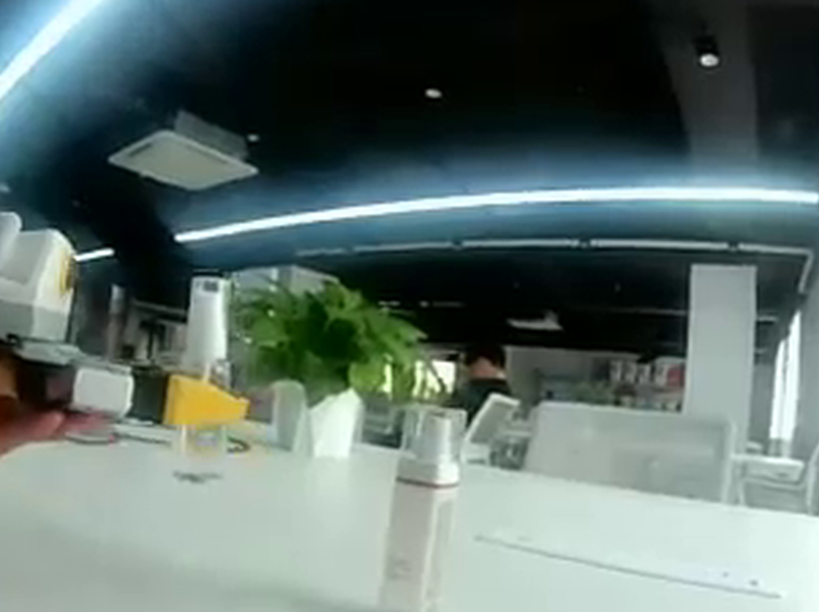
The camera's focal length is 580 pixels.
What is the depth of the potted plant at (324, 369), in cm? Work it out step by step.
Physical span ≈ 28.5 cm
Opposite edges: (252, 374), (415, 365)
Apparent span = √((415 − 252)² + (374 − 365)²) = 163 px
Depth = focal length × physical span ÷ apparent span = 580 × 28.5 ÷ 163 = 101.4 cm
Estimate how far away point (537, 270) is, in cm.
550.3
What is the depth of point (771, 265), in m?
4.461
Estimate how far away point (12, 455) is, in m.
0.591
